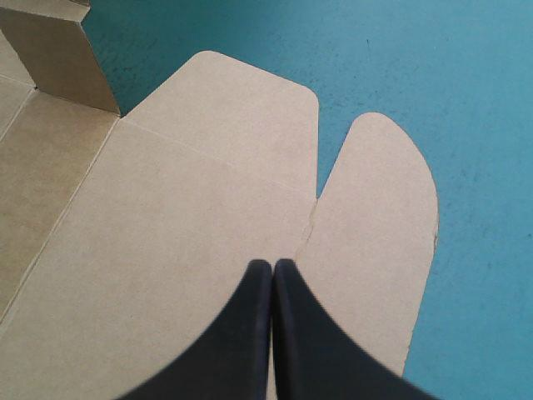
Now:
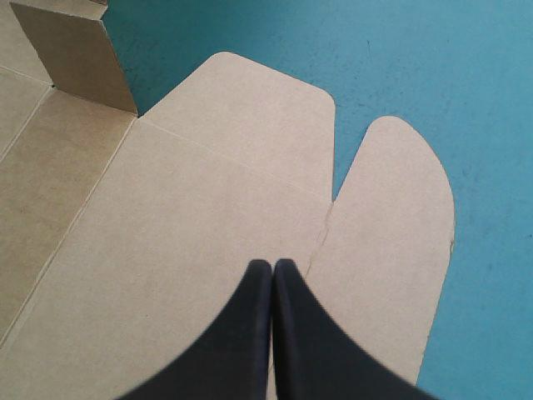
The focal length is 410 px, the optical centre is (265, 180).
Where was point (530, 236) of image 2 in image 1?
[530, 235]
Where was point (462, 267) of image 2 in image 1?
[462, 266]
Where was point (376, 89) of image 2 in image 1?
[376, 88]
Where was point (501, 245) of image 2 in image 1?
[501, 244]
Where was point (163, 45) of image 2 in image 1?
[163, 44]
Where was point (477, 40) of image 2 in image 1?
[477, 39]
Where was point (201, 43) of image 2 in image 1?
[200, 43]
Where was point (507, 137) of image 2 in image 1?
[507, 136]
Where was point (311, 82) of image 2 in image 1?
[311, 81]
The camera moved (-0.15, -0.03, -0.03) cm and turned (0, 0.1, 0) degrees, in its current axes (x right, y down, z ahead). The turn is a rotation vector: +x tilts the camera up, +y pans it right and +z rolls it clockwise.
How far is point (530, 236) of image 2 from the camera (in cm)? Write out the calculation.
Same point in image 1: (530, 235)
Lens distortion: small
With the camera's turn undone = (530, 235) rotated by (0, -0.1, 0) degrees = (529, 235)
Parallax in x = 529 - 530 = -1 px, too small to triangulate
Depth by eye ≈ 33.4 cm
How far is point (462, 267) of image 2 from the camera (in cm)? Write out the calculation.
Same point in image 1: (462, 266)
Lens distortion: small
With the camera's turn undone = (462, 266) rotated by (0, -0.1, 0) degrees = (461, 266)
Parallax in x = 461 - 462 = -1 px, too small to triangulate
Depth by eye ≈ 32.6 cm
